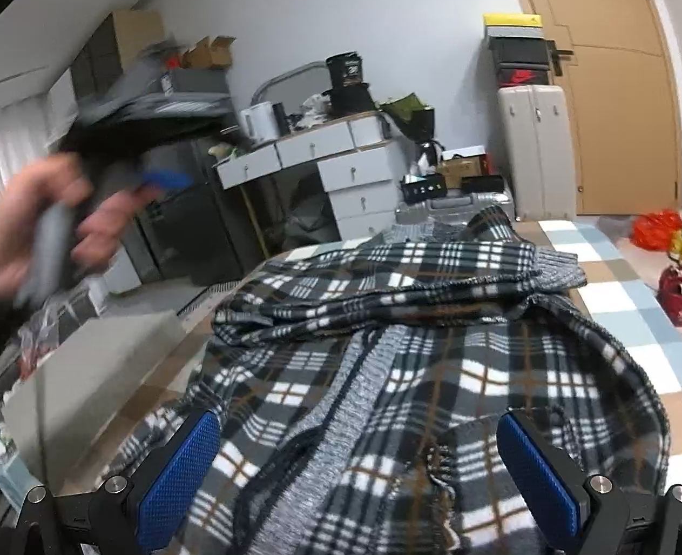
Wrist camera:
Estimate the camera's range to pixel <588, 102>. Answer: I'd say 47.8 inches.
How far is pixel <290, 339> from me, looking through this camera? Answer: That's 15.0 inches.
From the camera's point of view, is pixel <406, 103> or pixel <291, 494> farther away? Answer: Pixel <406, 103> is deeper.
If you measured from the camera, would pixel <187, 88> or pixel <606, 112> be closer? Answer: Pixel <606, 112>.
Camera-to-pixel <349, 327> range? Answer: It's 14.0 inches away.
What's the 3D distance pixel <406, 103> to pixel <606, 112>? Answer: 43.7 inches
